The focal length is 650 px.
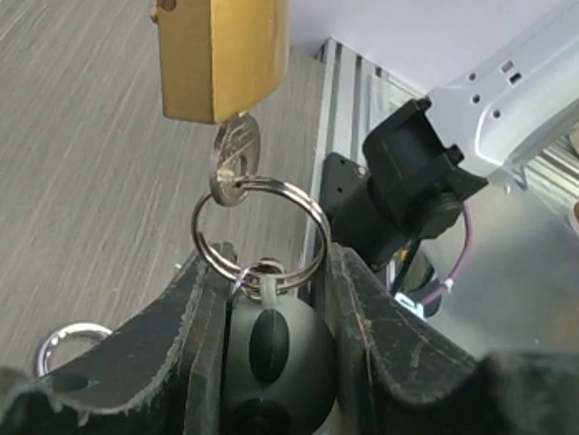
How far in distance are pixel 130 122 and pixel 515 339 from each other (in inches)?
16.29

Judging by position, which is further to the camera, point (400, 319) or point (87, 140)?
point (87, 140)

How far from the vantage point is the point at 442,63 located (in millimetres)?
802

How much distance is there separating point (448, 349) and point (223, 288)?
47 mm

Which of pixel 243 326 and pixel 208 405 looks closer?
pixel 208 405

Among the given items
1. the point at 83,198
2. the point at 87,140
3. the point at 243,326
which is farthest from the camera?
the point at 87,140

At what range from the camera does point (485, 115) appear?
0.438 m

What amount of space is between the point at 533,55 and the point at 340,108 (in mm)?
307

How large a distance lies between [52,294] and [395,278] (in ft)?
0.919

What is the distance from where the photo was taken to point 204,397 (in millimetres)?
90

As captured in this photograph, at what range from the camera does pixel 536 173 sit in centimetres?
87.8

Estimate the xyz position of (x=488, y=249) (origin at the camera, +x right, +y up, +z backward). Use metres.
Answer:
(0.215, -0.034, -0.704)

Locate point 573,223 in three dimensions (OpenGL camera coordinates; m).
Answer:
(0.365, -0.007, -0.835)

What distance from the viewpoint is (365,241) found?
536mm

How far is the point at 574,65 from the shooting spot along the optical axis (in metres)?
0.403

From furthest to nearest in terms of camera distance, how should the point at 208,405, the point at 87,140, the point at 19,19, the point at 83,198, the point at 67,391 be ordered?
the point at 19,19 → the point at 87,140 → the point at 83,198 → the point at 208,405 → the point at 67,391

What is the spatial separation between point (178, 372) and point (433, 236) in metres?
0.454

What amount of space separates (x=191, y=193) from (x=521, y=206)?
460 mm

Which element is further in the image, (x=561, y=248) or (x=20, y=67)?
(x=561, y=248)

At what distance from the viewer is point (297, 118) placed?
2.148 feet

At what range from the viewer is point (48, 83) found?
50.0cm

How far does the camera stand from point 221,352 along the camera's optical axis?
0.375 ft

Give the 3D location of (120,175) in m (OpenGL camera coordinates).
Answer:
(-0.126, 0.032, -0.486)
